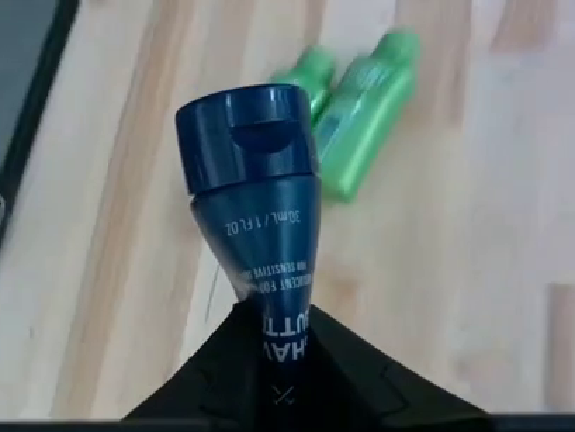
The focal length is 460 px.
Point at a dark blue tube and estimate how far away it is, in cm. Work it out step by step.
Pixel: (245, 134)
Endpoints: (238, 88), (284, 404)
Span in the image = √((284 − 238)² + (404 − 88)²) = 319 px
True span ≈ 6.0 cm
Distance = focal length × true span / span in the image = 460 × 6.0 / 319 = 8.7 cm
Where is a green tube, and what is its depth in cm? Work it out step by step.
Pixel: (376, 89)
Endpoints: (334, 94), (391, 127)
Span in the image = √((391 − 334)² + (127 − 94)²) = 66 px
True span ≈ 3.5 cm
Distance = focal length × true span / span in the image = 460 × 3.5 / 66 = 24.4 cm
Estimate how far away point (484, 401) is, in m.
0.21
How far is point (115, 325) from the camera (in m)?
0.27
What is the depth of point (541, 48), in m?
0.25
